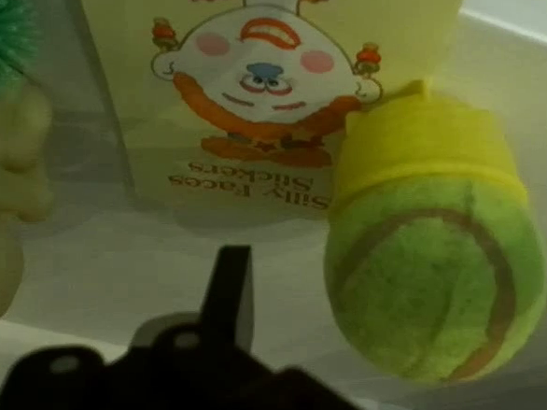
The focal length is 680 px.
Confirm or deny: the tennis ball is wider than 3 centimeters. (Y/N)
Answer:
Y.
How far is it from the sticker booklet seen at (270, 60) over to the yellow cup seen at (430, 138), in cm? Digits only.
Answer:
5.3
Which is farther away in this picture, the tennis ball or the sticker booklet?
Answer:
sticker booklet
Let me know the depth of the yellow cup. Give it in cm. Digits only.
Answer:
19.3
